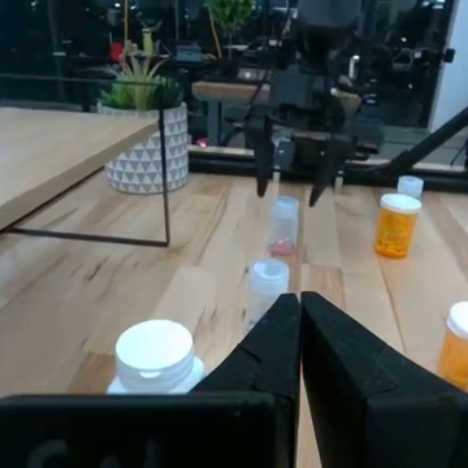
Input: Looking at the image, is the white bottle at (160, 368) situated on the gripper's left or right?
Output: left
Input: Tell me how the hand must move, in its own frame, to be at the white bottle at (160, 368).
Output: left by 5.8 cm / down by 7.2 cm / forward by 7.2 cm
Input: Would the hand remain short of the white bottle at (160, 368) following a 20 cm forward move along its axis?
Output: no
